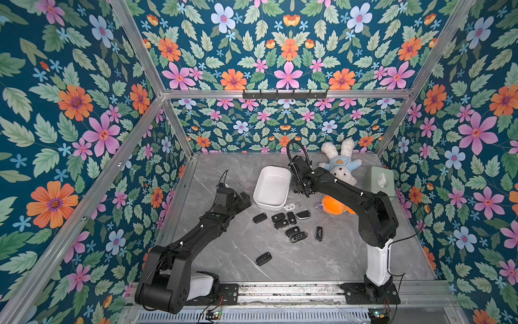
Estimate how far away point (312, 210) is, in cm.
98.0
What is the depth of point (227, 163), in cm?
117.7
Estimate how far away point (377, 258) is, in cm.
58.0
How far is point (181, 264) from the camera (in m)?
0.427
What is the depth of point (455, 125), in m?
0.745
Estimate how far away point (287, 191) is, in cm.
97.4
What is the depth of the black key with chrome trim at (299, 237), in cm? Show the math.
Endpoints: (290, 241), (308, 233)
Physical span ≈ 8.8 cm
Apparent span = √((308 − 290)² + (241 − 233)²) = 20 px
Focal length ≈ 200 px
Depth = focal length × physical span ÷ apparent span = 200 × 8.8 ÷ 20 = 88.0 cm
